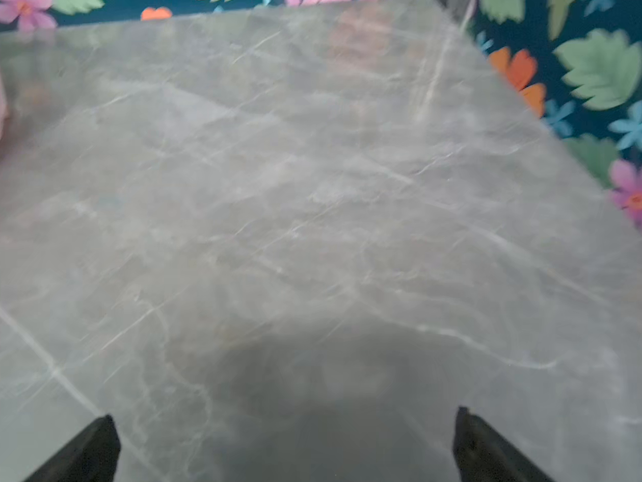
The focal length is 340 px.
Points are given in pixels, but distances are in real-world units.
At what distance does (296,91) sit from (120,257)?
0.178 meters

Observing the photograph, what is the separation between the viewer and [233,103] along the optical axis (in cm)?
26.1

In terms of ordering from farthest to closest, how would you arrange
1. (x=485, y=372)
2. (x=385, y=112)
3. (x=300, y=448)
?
(x=385, y=112), (x=485, y=372), (x=300, y=448)

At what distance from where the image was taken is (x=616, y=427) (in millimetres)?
156

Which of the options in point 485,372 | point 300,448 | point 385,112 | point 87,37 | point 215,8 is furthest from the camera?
point 215,8

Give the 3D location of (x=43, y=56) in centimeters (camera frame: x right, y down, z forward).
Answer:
(-24.8, -15.4, 27.9)

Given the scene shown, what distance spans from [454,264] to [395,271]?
33 millimetres

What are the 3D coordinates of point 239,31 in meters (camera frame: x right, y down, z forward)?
(-0.079, -0.190, 0.324)

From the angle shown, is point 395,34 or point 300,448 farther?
point 395,34

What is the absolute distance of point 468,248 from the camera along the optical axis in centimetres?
20.2

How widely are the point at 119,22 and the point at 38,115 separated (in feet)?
0.470

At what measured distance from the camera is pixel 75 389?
142 millimetres

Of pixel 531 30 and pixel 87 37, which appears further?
pixel 531 30

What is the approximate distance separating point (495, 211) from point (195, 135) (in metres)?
0.201

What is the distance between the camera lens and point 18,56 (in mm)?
276

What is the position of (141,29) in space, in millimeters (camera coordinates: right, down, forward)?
(-176, -195, 317)

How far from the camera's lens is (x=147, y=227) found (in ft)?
0.629

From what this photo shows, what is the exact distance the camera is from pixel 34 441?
130 millimetres

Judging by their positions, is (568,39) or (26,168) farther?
(568,39)

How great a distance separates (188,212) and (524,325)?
0.186m

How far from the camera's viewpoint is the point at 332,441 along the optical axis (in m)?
0.142

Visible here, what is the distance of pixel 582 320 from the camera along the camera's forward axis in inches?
7.18

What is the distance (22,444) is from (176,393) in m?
0.063
